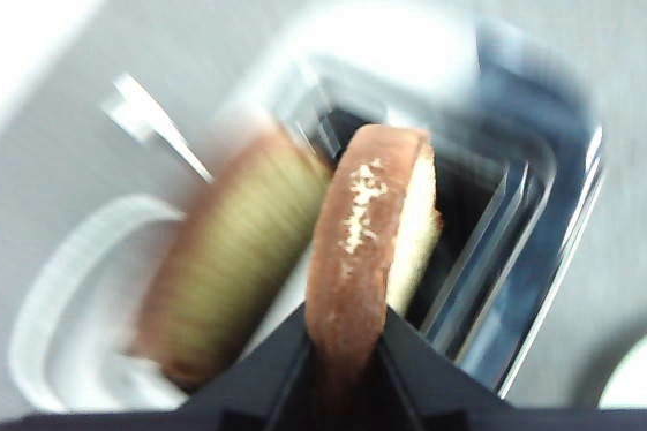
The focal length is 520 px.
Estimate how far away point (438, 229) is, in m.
0.21
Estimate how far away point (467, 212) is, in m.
0.21
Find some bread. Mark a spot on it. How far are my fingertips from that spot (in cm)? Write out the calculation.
Where the fingertips would meet: pixel (342, 309), depth ≈ 13.3 cm
Bread: pixel (246, 232), depth ≈ 20.3 cm
Forward = object depth - fingertip depth = 20.3 - 13.3 = 7.0 cm
Right of the fingertips ≈ -3.7 cm
Down from the fingertips ≈ -1.6 cm
Straight-line distance = √(forward² + right² + down²) = √(7.0² + (-3.7)² + (-1.6)²) = 8.1 cm
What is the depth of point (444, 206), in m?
0.22
